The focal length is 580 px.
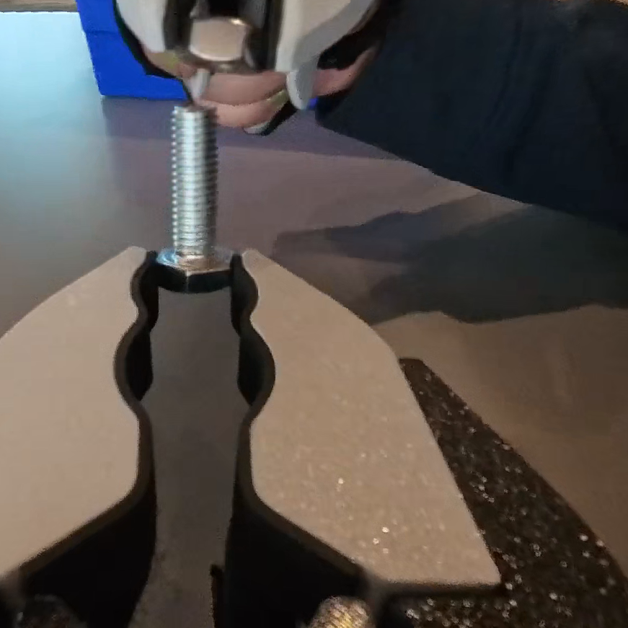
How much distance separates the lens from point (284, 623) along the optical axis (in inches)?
6.41

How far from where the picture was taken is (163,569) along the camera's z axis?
16.8 centimetres

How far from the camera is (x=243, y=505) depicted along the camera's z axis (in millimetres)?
74

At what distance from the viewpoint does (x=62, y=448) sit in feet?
0.239

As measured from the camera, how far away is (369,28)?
17.3 cm

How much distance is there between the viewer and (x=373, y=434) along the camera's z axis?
85 millimetres

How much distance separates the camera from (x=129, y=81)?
433 millimetres

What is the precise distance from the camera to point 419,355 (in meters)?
0.251
